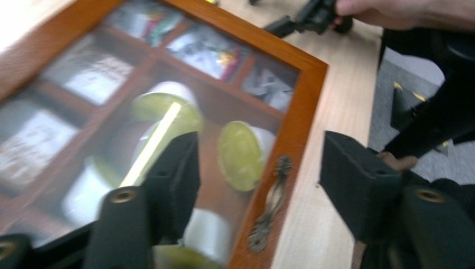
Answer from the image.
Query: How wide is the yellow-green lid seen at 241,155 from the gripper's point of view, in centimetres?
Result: I'd estimate 3.0 cm.
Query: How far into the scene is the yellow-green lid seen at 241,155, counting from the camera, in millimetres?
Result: Its depth is about 170 mm.
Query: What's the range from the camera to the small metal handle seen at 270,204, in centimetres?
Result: It's 14.5 cm away.
